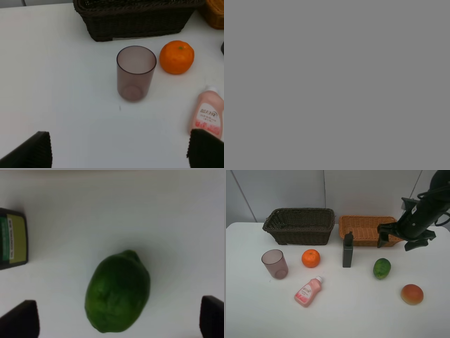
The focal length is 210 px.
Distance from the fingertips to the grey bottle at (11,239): 16.6 cm.
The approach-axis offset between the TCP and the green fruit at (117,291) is 7.2 cm.
